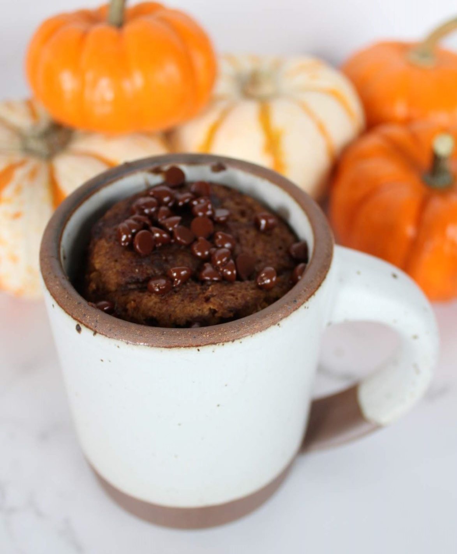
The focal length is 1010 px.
Prompt: Guess the length of the brown mug rim at (179, 335). Use a full sentence.
Response: At its longest, the brown mug rim at (179, 335) measures roughly 84mm.

Prompt: Not the length, the width: how wide is the white ceramic mug at (223, 373)? Use a full sentence.
Response: The width across the white ceramic mug at (223, 373) works out to 115mm.

Prompt: Check the length of the white pumpkin at (278, 116). Use a full sentence.
Response: Based on the photo, the length of the white pumpkin at (278, 116) is estimated at 85mm.

